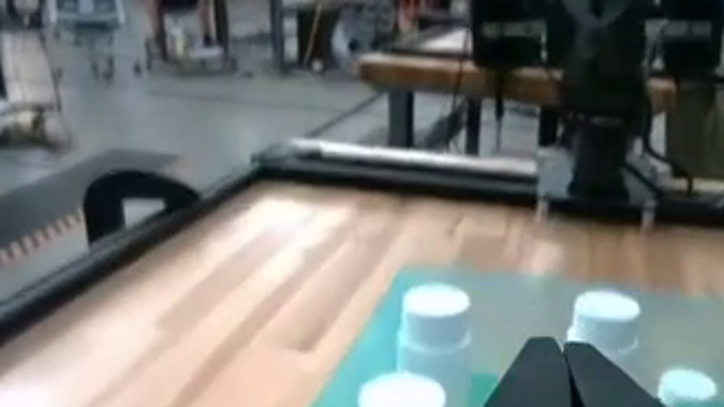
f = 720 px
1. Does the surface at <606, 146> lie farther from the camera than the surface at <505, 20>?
Yes
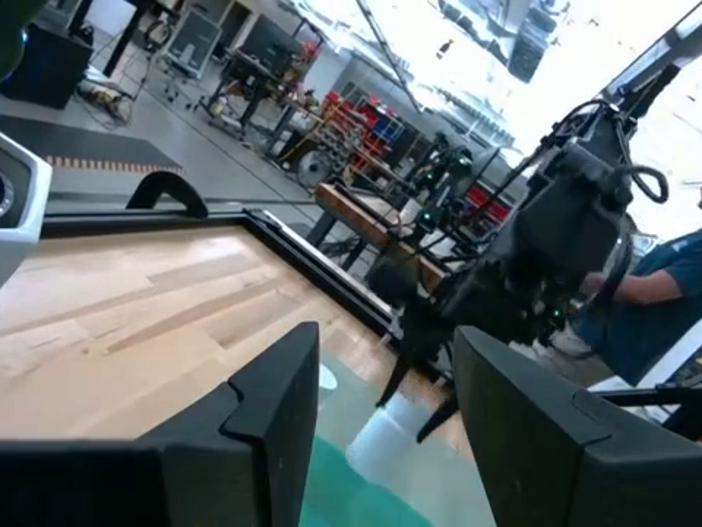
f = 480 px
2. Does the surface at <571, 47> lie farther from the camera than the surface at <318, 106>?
No
